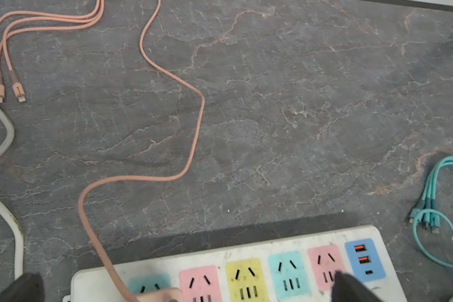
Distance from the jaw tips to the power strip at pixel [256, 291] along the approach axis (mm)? Around 113 millimeters
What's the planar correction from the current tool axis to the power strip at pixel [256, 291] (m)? Right: 0.062 meters, down: 0.165 meters
